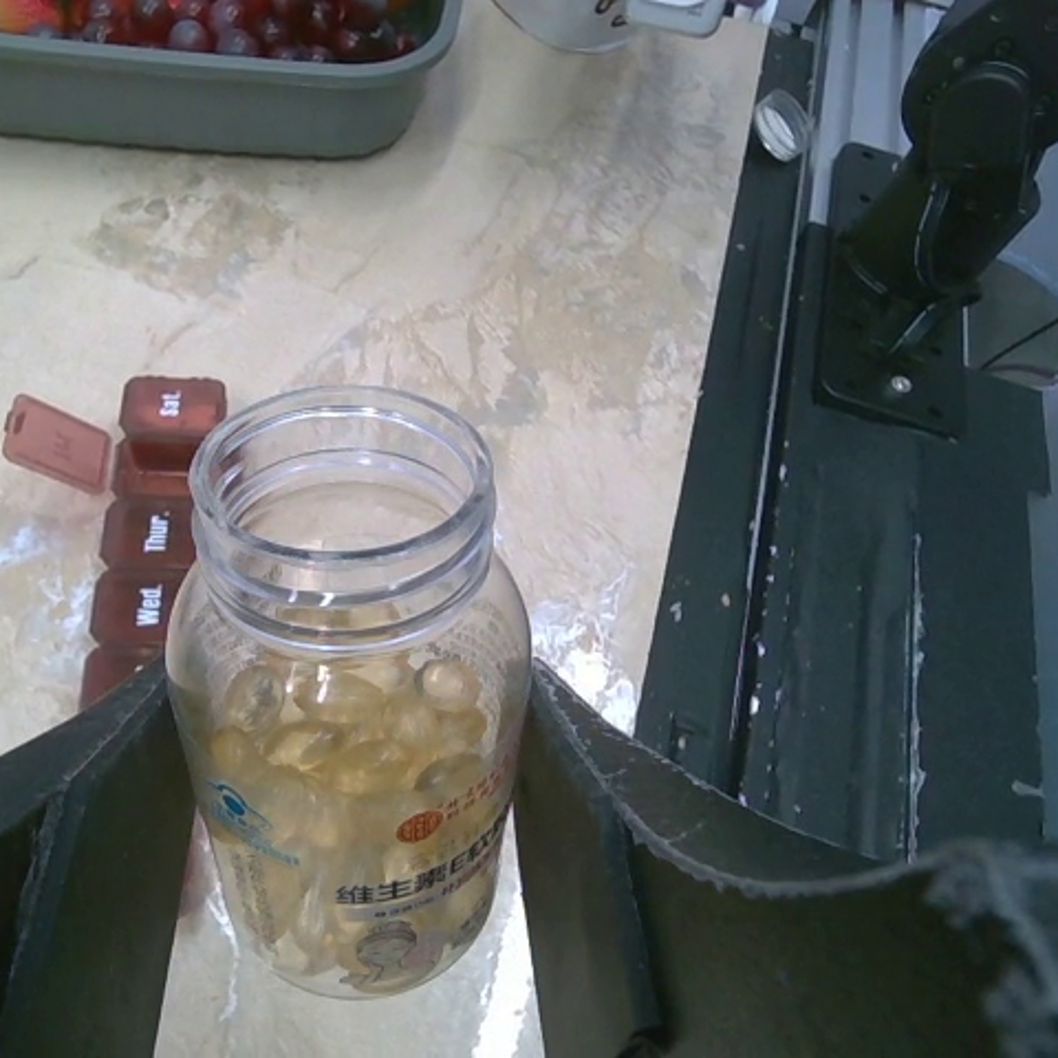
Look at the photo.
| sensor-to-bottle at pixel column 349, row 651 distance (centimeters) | 9.7 |
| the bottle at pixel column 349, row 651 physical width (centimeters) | 4.7 |
